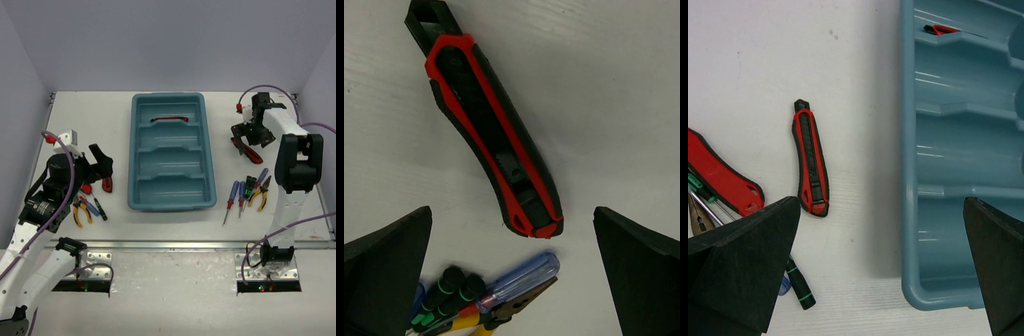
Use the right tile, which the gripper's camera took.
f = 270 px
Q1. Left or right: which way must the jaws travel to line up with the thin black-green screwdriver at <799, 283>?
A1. left

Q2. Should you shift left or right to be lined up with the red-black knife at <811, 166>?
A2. left

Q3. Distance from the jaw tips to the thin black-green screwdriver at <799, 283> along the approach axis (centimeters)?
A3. 2 centimeters

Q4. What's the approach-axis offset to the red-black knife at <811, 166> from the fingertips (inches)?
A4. 6 inches

